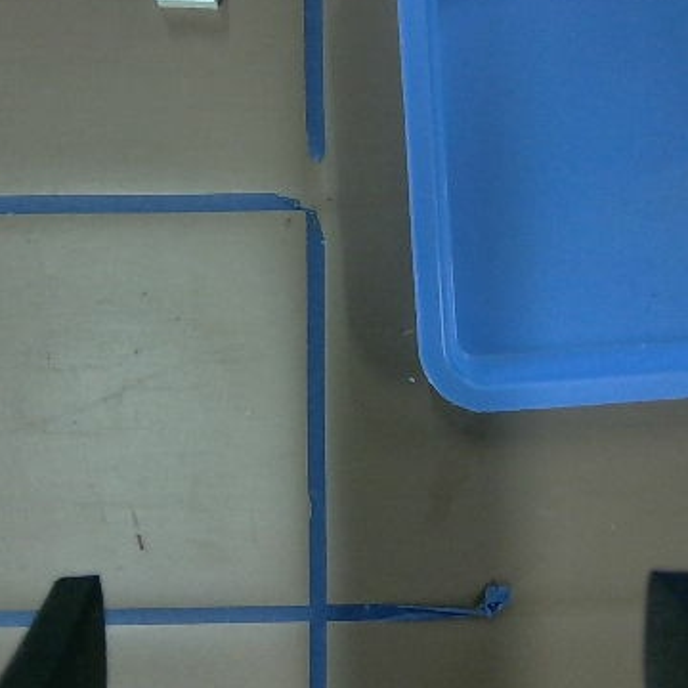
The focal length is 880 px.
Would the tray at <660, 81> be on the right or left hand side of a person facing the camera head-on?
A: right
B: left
B

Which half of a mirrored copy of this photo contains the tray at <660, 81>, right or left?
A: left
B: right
A

